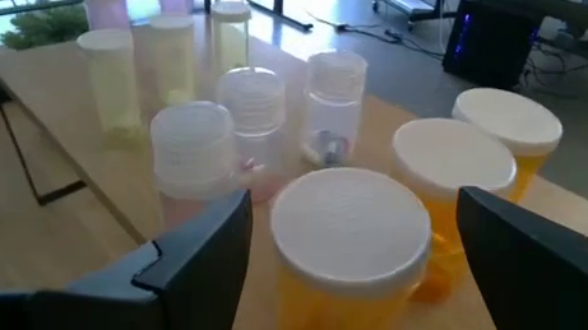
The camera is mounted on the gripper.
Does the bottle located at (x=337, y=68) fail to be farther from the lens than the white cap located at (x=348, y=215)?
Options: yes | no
no
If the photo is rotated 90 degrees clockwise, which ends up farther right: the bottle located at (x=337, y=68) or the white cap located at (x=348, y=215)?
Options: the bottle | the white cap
the bottle
